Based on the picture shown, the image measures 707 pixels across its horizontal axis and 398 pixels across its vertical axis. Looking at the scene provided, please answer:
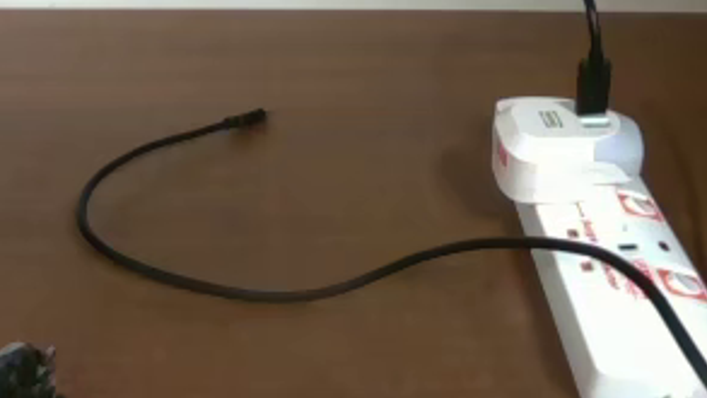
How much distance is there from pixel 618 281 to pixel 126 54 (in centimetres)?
36.6

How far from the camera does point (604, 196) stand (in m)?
0.360

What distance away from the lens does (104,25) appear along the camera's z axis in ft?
1.899

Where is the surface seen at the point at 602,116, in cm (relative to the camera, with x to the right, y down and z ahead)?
(12.0, -3.9, 36.7)

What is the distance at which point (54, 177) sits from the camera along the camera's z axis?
42.5cm

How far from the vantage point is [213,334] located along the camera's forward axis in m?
0.337

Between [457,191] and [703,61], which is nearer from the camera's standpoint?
[457,191]

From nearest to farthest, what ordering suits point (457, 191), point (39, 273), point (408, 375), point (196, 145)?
point (408, 375), point (39, 273), point (457, 191), point (196, 145)

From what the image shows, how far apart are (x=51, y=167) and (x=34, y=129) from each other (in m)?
0.045

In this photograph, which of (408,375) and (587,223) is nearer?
(408,375)

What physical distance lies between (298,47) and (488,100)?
0.479 feet

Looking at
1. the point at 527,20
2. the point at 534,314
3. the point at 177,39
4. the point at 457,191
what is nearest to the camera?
the point at 534,314

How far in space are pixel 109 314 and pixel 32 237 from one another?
7.0cm

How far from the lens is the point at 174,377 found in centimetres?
32.0

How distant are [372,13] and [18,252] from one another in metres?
0.330

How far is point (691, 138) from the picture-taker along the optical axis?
46.5 centimetres

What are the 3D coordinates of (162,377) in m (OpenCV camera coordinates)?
(-0.072, 0.067, 0.320)

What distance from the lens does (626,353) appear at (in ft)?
0.964

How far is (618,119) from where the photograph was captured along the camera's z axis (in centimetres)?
36.7

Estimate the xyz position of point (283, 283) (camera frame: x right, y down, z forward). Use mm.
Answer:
(-30, 37, 362)

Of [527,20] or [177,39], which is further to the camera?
[527,20]

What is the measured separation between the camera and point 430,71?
528 millimetres

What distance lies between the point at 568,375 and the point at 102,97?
32.6cm
